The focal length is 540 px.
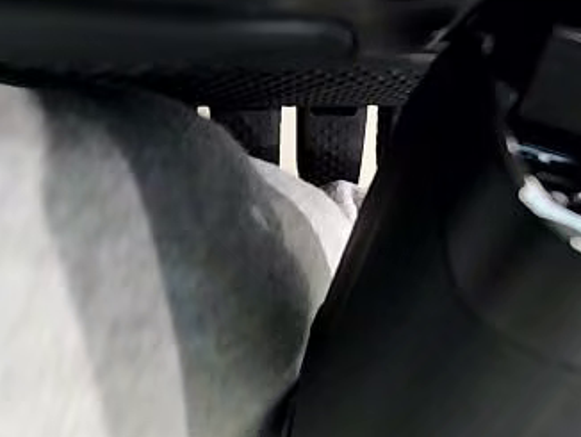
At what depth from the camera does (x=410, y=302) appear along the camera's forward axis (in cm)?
6.4

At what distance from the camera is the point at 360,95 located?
0.088 m

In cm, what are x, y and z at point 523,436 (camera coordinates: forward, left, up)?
(6.3, -2.6, -2.4)

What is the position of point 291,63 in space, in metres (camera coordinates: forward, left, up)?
(0.063, 0.000, 0.019)

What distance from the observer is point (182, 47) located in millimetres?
61

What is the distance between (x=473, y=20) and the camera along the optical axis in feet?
0.197

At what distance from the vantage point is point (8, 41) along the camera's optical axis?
0.190ft

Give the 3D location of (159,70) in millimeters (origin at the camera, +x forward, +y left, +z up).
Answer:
(80, 20, 22)

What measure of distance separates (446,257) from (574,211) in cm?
1.4

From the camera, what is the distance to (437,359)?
63 mm

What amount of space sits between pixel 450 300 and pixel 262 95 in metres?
0.047

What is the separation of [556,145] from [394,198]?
0.019 m

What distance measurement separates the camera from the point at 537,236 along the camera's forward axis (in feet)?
0.168

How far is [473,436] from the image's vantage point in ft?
0.213

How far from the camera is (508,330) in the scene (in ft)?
0.186

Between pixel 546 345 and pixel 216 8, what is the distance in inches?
1.90
